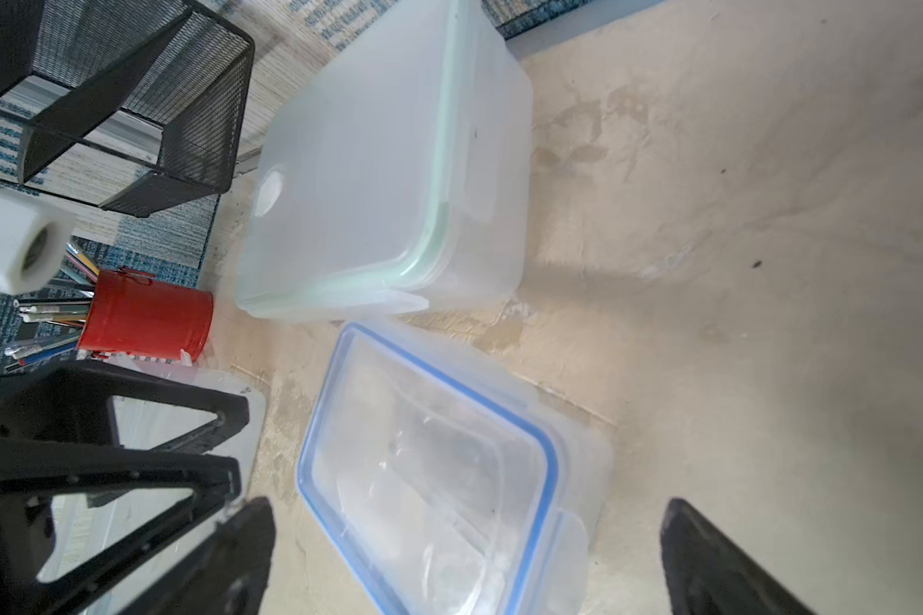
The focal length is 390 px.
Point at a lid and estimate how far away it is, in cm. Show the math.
Pixel: (438, 535)
Opposite edges: (383, 614), (462, 382)
Span in the image = √((462 − 383)² + (614 − 382)²) = 245 px
Physical span ≈ 8.6 cm
Depth = focal length × physical span ÷ span in the image = 390 × 8.6 ÷ 245 = 13.7 cm
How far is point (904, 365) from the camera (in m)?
0.111
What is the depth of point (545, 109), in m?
0.217
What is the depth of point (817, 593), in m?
0.112
